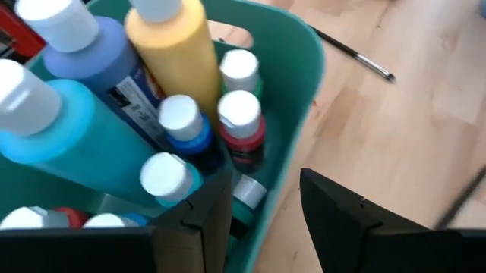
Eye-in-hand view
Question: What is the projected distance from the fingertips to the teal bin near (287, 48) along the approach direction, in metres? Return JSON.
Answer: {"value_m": 0.098}

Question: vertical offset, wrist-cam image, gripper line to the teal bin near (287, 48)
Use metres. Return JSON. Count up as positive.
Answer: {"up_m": 0.056}

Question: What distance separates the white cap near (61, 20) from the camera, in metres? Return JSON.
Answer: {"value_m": 0.118}

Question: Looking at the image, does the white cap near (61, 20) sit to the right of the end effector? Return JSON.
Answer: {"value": false}

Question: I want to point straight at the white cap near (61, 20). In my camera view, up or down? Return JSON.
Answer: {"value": "up"}

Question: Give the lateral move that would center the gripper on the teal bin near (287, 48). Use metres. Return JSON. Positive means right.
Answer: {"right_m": 0.021}

